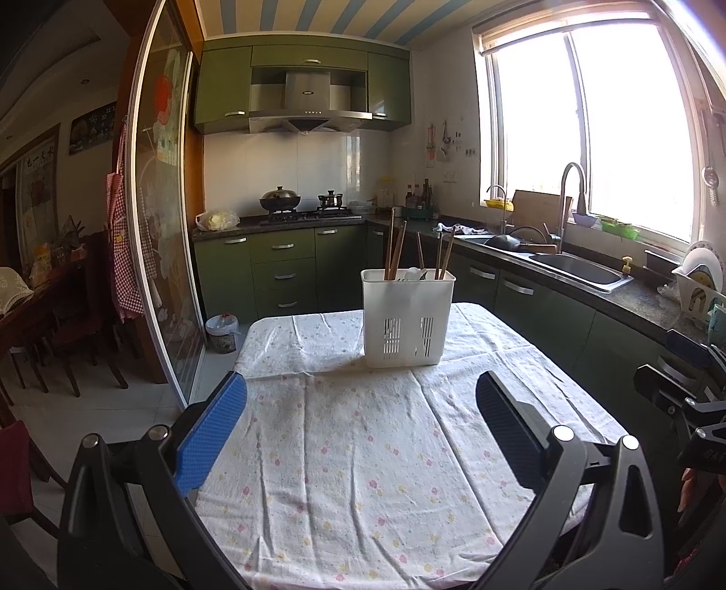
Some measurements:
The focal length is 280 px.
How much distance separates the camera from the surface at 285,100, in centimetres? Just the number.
171.8
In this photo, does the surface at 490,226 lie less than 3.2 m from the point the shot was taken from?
Yes
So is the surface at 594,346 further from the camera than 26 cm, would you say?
Yes
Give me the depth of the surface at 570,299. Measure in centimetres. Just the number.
63.8
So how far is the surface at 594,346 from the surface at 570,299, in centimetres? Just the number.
15.5
